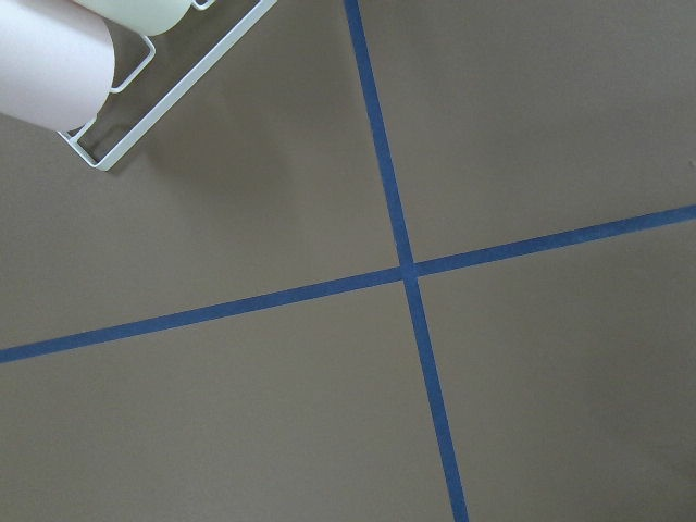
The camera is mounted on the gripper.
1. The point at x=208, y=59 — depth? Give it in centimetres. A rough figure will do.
Around 37 cm
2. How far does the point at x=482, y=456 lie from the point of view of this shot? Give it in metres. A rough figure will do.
Around 0.35 m
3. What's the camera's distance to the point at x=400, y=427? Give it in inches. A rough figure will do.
Around 14 in
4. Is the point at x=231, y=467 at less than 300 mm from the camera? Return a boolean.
False
